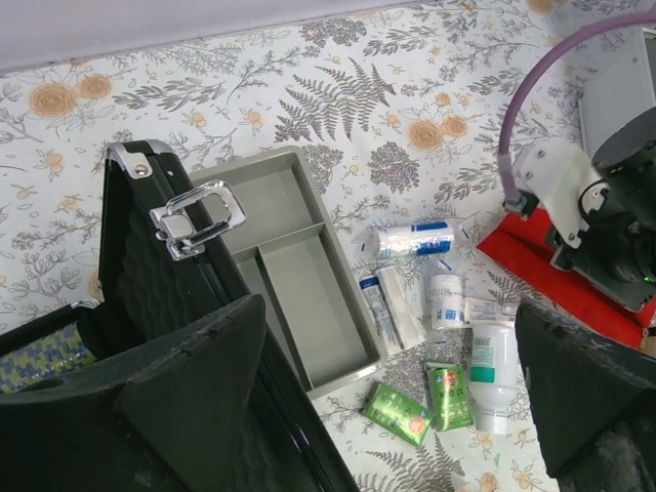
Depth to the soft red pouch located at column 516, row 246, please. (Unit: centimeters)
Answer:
46 centimeters
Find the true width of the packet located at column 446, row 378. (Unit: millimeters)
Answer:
34 millimeters
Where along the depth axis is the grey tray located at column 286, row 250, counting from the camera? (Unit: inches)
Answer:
18 inches
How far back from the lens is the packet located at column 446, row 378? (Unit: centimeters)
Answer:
42 centimeters
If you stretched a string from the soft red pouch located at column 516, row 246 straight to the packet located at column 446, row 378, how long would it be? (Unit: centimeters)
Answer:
15 centimeters
